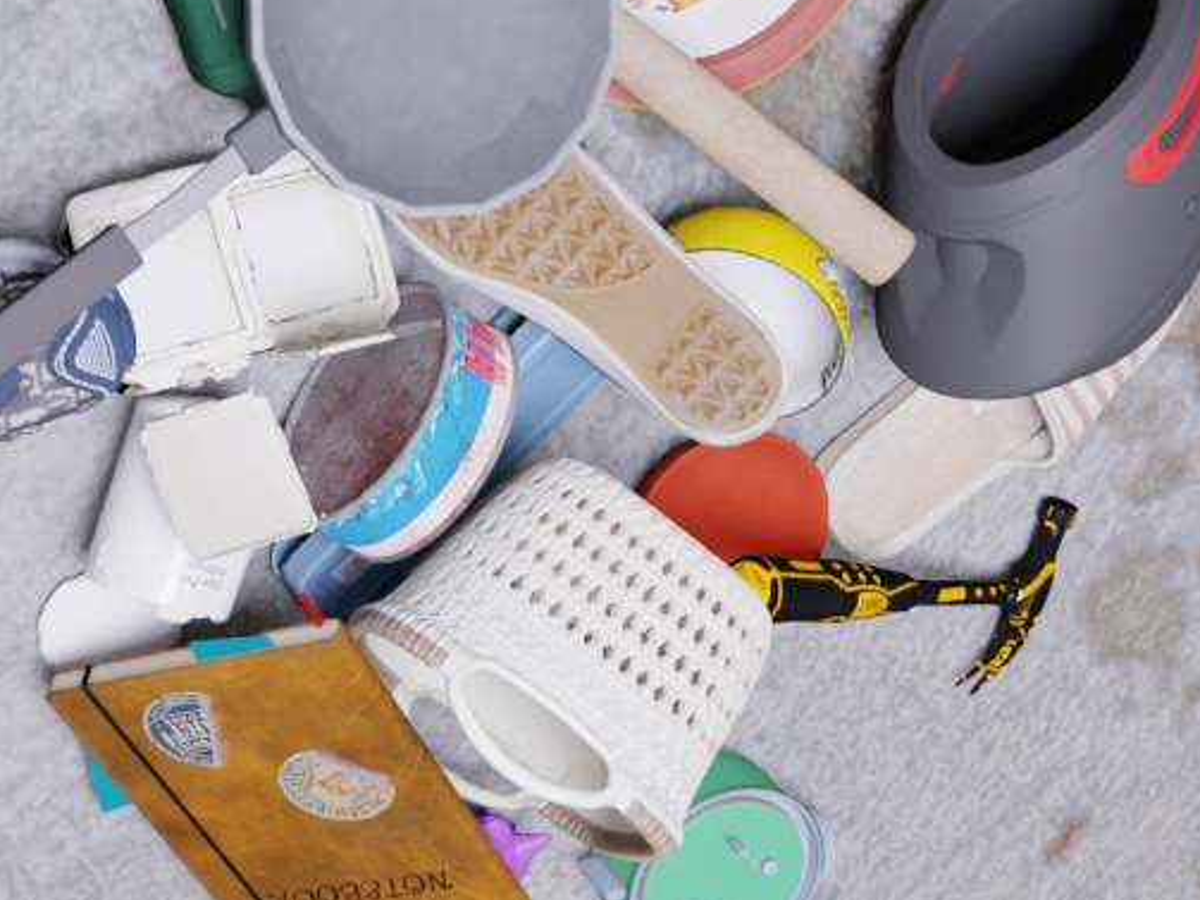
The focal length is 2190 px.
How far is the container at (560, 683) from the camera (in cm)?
106.6
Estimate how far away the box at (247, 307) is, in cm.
99.0
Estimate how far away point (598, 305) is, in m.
1.015
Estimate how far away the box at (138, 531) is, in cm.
106.5
